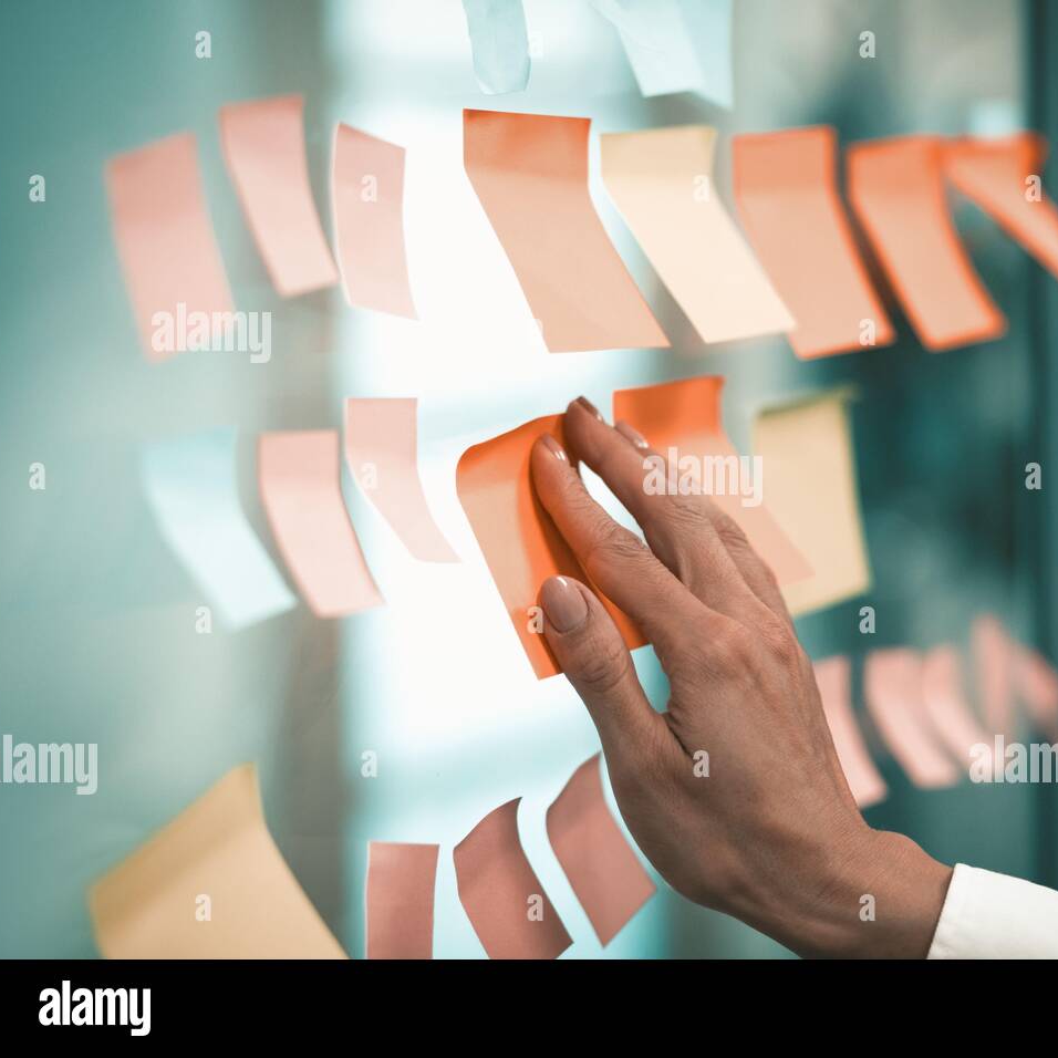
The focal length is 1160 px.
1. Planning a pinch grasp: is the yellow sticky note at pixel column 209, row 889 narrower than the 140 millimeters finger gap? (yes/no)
yes
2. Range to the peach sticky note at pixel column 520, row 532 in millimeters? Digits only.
350
